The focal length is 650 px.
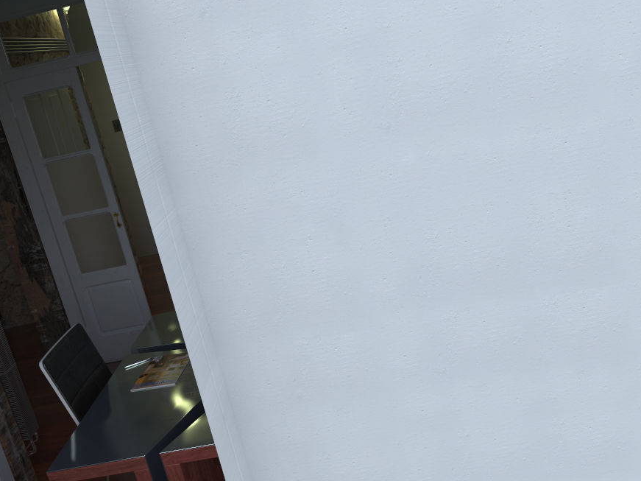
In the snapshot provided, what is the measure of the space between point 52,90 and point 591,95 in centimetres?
388

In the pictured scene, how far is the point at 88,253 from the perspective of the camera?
4.79 m

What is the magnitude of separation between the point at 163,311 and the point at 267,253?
4.42 m

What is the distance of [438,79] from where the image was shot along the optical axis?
1.52 meters

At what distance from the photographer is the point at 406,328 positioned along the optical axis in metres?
1.72

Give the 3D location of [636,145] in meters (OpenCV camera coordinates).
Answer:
(0.75, -0.23, 1.55)

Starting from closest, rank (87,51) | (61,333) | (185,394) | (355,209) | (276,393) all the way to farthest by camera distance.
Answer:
(355,209) → (276,393) → (185,394) → (87,51) → (61,333)

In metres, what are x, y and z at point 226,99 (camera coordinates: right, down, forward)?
(-0.23, -0.34, 1.55)

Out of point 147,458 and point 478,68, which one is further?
point 147,458

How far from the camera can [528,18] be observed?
4.83 feet

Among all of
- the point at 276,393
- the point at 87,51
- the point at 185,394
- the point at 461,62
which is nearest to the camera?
the point at 461,62

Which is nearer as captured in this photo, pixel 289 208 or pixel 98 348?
pixel 289 208

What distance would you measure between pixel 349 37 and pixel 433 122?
0.92 ft

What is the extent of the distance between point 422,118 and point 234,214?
522 mm

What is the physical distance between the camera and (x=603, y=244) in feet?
5.34

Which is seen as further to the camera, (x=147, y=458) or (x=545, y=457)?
(x=147, y=458)

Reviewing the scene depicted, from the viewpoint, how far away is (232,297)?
1.71 meters

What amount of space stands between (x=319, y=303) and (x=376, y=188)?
0.34 metres

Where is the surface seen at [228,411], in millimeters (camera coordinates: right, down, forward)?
(-246, 456, 1767)

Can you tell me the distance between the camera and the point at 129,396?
2972mm

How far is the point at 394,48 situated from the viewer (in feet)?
4.93

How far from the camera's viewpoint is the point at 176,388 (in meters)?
2.95

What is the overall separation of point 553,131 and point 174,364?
223 centimetres
